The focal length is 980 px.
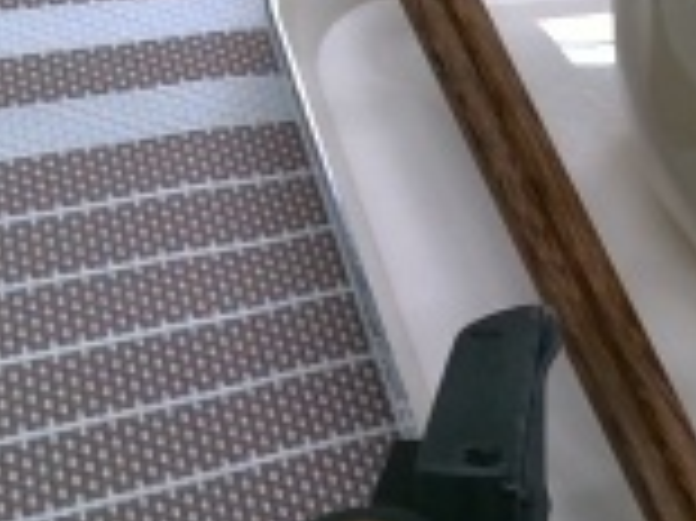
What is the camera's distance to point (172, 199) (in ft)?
0.568

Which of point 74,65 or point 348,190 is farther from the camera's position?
point 74,65

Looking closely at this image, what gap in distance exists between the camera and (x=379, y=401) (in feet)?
0.499

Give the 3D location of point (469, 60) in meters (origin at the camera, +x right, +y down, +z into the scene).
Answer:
(0.021, -0.033, 0.163)

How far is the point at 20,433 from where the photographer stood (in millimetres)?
149

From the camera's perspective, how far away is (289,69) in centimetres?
16.6

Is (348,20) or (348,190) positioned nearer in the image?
(348,190)

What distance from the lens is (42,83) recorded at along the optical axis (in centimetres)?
18.7

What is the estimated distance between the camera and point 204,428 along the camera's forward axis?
14.9cm

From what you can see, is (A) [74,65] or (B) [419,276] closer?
(B) [419,276]

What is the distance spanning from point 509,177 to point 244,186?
49 millimetres

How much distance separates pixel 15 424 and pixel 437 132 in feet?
0.278

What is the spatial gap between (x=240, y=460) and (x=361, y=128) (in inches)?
2.59

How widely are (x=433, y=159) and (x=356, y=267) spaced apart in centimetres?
4.0

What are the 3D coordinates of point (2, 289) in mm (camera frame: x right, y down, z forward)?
(-51, 5, 163)

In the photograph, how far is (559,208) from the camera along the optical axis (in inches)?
5.54

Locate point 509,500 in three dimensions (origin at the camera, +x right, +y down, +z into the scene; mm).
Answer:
(12, 18, 71)

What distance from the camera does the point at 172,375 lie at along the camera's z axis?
155 mm

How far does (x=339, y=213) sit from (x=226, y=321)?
0.026 metres

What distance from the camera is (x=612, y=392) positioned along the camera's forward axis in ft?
0.405

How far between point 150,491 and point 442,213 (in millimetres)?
65
